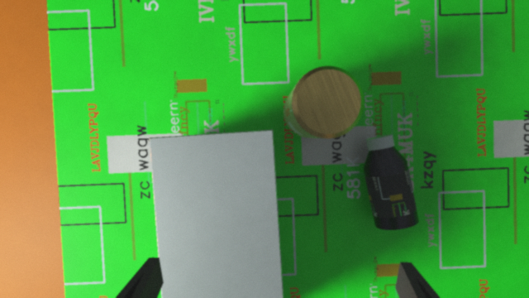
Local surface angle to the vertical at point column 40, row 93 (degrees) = 90
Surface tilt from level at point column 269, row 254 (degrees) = 0
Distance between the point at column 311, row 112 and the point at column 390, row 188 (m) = 0.148
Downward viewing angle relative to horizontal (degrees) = 88
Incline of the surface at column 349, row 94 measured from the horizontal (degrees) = 0
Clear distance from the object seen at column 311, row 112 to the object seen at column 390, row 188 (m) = 0.041
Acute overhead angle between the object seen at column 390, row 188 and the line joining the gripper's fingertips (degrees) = 78
